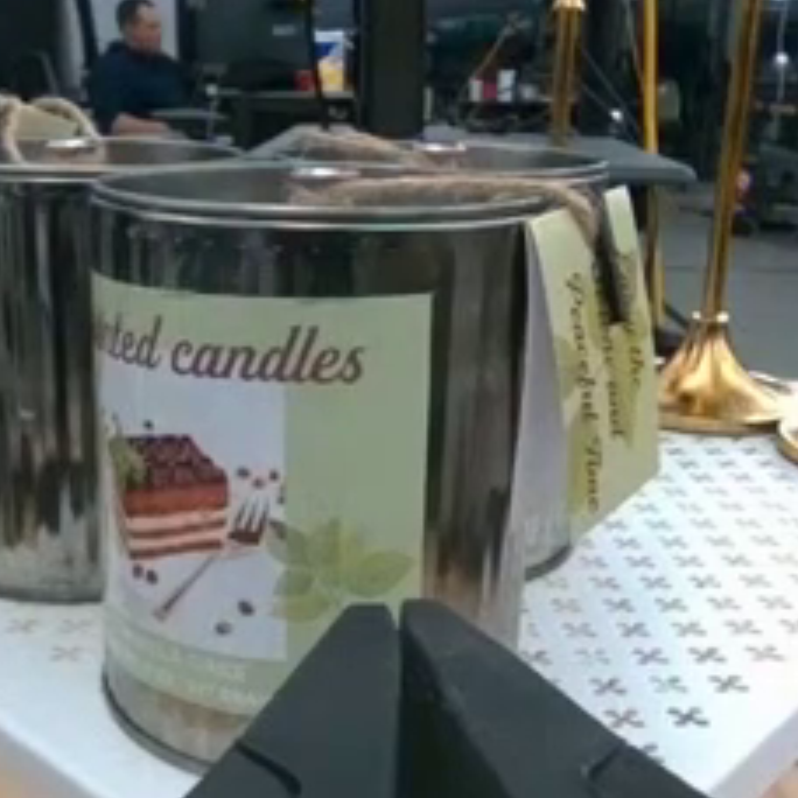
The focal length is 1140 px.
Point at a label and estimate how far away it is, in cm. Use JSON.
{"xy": [267, 393], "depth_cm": 15.6}
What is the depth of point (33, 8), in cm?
541.5
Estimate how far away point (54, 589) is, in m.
0.236
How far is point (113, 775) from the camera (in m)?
0.182
